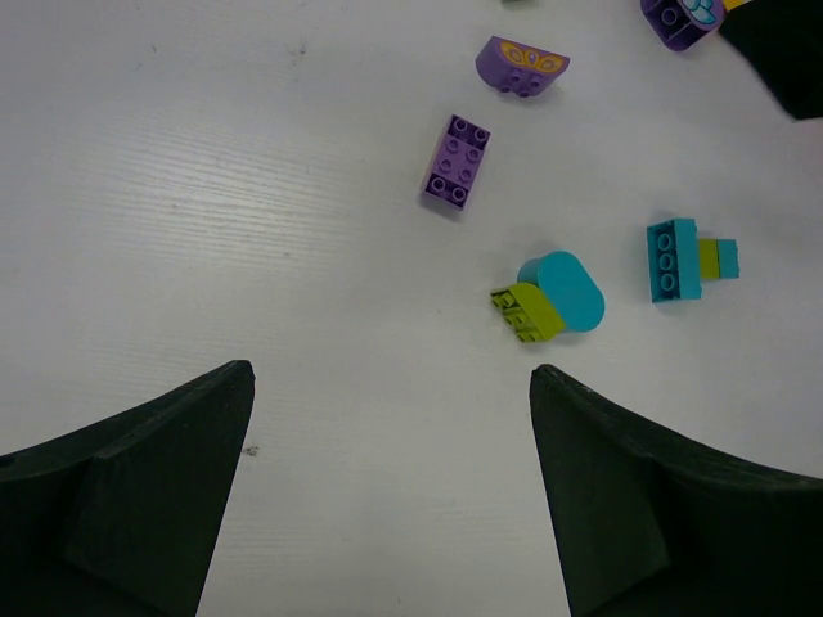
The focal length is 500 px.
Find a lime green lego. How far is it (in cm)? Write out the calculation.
Location: (530, 314)
Endpoints: (509, 287), (548, 339)
Span in the image = sqrt((548 - 509)^2 + (339 - 287)^2) = 65 px
Actual span: about 4.5 cm
Depth = focal length * actual span / span in the image = 500 * 4.5 / 65 = 34.6 cm
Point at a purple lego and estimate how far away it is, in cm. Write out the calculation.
Location: (521, 70)
Endpoints: (476, 58), (553, 79)
Span in the image = sqrt((553 - 476)^2 + (79 - 58)^2) = 80 px
Actual span: about 5.9 cm
Depth = focal length * actual span / span in the image = 500 * 5.9 / 80 = 36.9 cm
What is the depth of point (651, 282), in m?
0.41
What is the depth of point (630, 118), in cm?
41.5
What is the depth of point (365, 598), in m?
0.33
